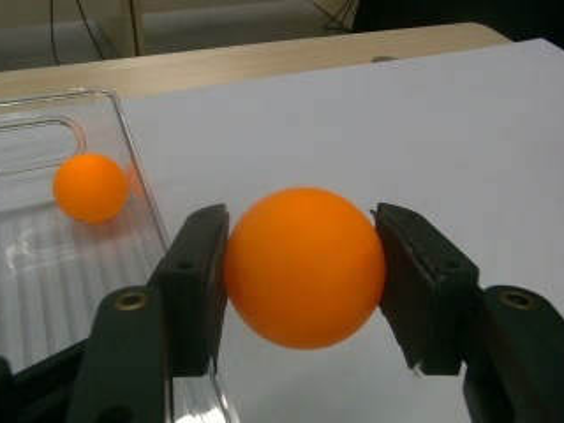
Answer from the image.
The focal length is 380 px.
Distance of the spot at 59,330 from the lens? 7.3 inches.
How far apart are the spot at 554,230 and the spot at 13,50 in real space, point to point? 72.6 inches.
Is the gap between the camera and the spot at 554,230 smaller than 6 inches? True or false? False.
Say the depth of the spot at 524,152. 14.0 inches.
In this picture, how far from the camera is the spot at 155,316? 2.5 inches.
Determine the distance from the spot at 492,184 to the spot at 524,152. 2.7 inches.
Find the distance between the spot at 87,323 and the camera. 7.5 inches.
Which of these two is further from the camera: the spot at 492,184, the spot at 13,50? The spot at 13,50.
